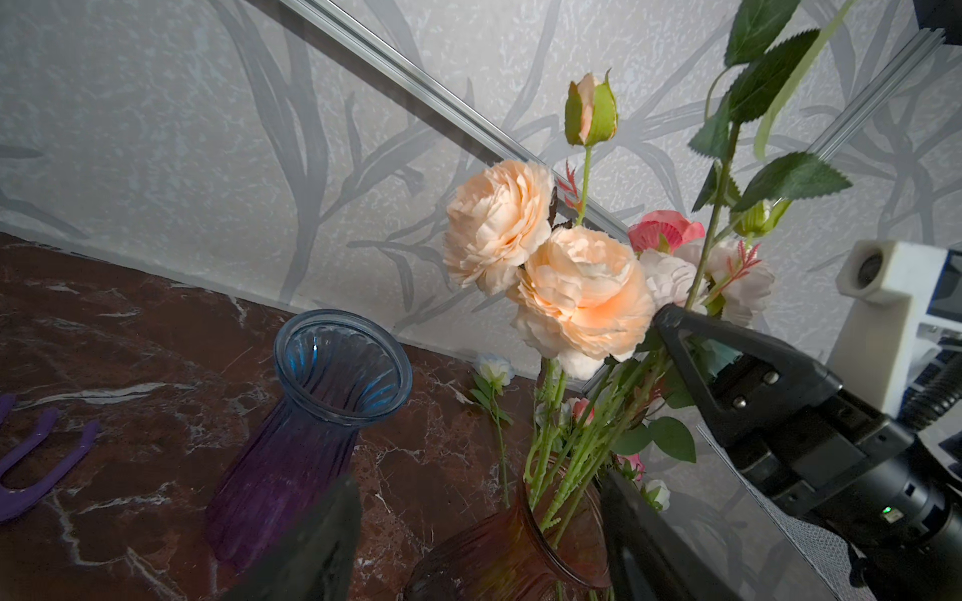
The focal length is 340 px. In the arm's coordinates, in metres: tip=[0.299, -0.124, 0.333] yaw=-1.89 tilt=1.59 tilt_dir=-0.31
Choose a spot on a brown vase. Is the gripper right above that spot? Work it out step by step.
Brown vase: at (499, 562)
Going straight down, the gripper lands: below the image
Error right in the image: about 0.133 m
Error up in the image: about 0.098 m
Image right, in the arm's axes = (cos(yaw), sin(yaw)) = (cos(-1.89), sin(-1.89)) = (-0.314, -0.949)
Image up, in the arm's axes = (-sin(yaw), cos(yaw)) = (0.949, -0.314)
Move = error right * image right + error up * image up = 0.133 * (-0.314, -0.949) + 0.098 * (0.949, -0.314) = (0.051, -0.157) m
Goal = tip + move = (0.299, -0.124) + (0.051, -0.157) = (0.350, -0.281) m
Length of the move = sqrt(0.051^2 + (-0.157)^2) = 0.165 m
Lined up (within 0.02 m)? 0.165 >= 0.02, so no
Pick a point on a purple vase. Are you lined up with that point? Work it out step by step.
Purple vase: at (342, 364)
Going straight down, the gripper lands: below the image
Error right in the image: about -0.051 m
Error up in the image: about 0.173 m
Image right, in the arm's axes = (cos(yaw), sin(yaw)) = (cos(-1.89), sin(-1.89)) = (-0.314, -0.949)
Image up, in the arm's axes = (-sin(yaw), cos(yaw)) = (0.949, -0.314)
Move = error right * image right + error up * image up = -0.051 * (-0.314, -0.949) + 0.173 * (0.949, -0.314) = (0.180, -0.006) m
Goal = tip + move = (0.299, -0.124) + (0.180, -0.006) = (0.479, -0.130) m
Length of the move = sqrt(0.180^2 + (-0.006)^2) = 0.180 m
Lined up (within 0.02 m)? 0.180 >= 0.02, so no
